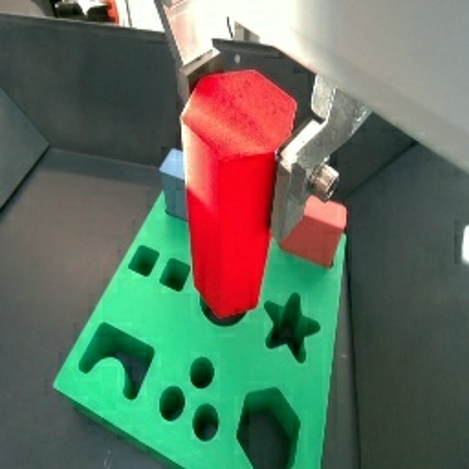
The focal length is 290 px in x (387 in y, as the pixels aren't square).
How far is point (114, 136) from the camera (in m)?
0.460
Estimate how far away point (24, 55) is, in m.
0.430
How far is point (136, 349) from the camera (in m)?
0.290
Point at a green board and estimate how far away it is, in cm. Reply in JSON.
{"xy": [156, 336], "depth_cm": 27.5}
